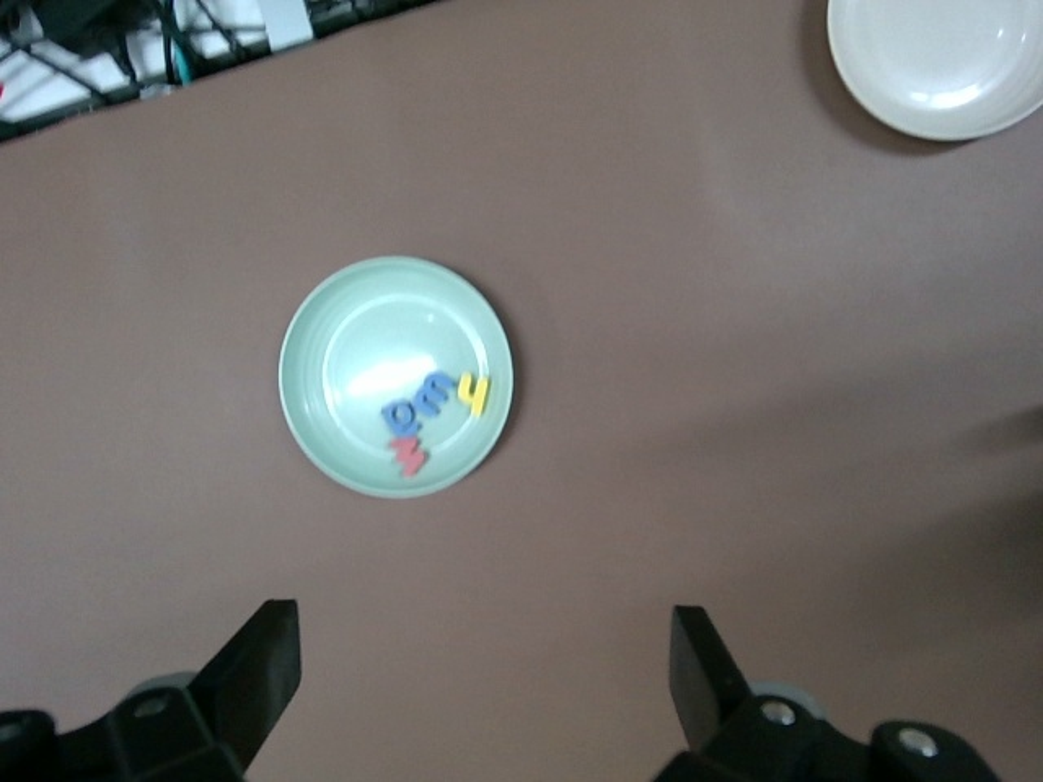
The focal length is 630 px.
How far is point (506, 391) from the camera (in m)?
0.527
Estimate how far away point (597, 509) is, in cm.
55.3
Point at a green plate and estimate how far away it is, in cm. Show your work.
Pixel: (351, 349)
Edges: (396, 256), (396, 497)
Size in the image = 497 - 256 = 241 px
Real size ~ 20.2 cm
Distance = focal length * real size / size in the image = 630 * 20.2 / 241 = 52.8 cm
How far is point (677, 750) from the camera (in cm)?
56.2
